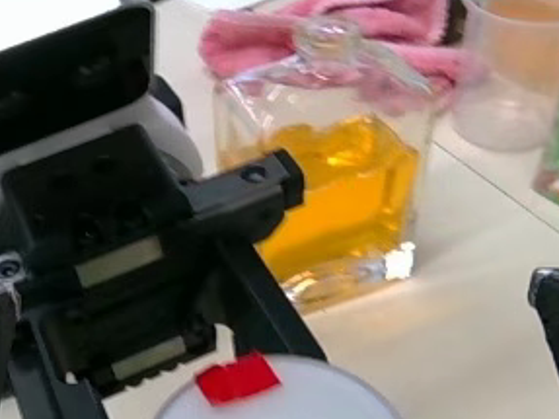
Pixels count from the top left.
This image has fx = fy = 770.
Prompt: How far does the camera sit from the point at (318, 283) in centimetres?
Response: 38.2

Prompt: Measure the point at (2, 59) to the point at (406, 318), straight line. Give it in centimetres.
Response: 30.6

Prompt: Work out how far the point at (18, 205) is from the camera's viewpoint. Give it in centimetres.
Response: 15.4

